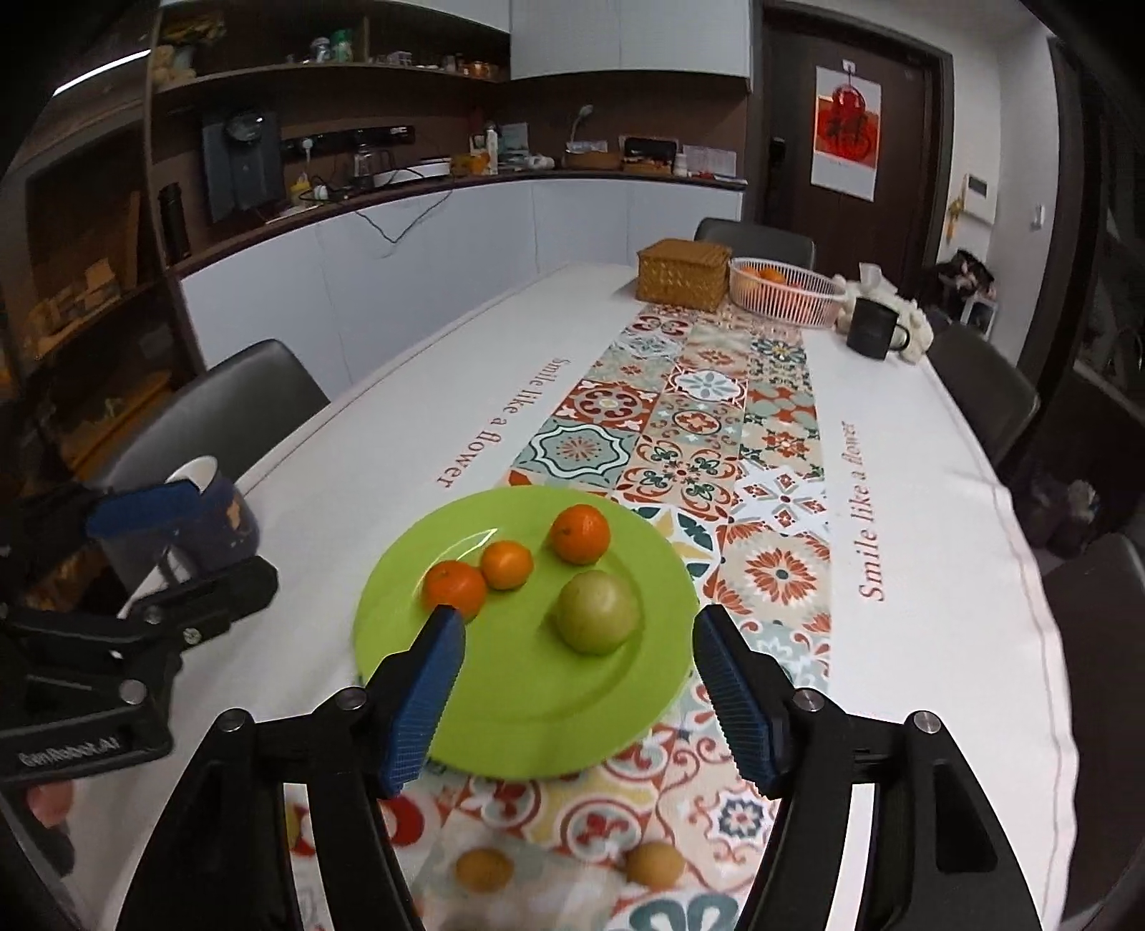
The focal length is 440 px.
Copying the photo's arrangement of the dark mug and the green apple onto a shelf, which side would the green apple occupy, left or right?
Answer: right
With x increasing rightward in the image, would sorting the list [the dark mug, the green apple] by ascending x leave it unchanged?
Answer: yes
